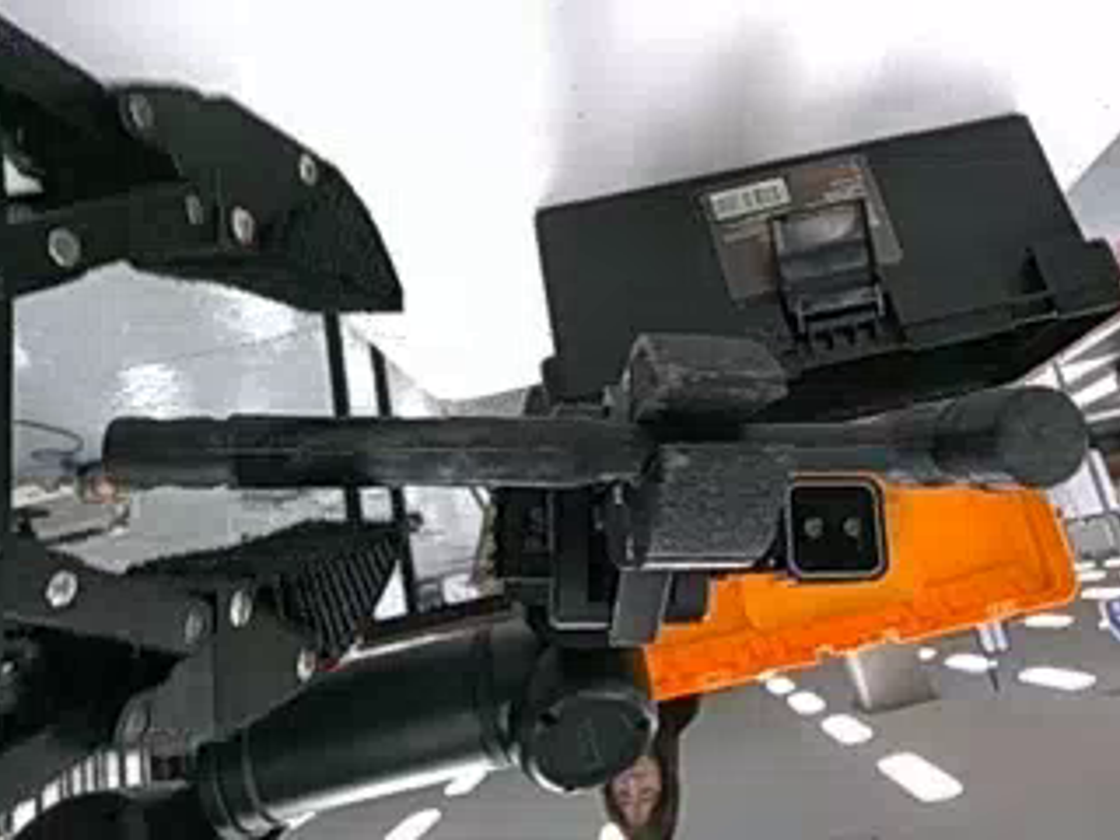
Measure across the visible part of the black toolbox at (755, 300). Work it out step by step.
True size ≈ 32.9 cm
Opposite edges: (555, 341), (1080, 235)
Size in the image = √((1080 − 555)² + (341 − 235)²) = 536 px
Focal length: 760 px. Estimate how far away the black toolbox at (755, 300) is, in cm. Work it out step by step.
Distance from the camera = focal length × true size ÷ size in the image = 760 × 32.9 ÷ 536 = 46.6 cm
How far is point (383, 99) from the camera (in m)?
0.36
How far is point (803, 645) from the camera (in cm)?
58.8
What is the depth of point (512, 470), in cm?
16.6
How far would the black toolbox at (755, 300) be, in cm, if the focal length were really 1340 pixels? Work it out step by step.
Distance from the camera = focal length × true size ÷ size in the image = 1340 × 32.9 ÷ 536 = 82.2 cm
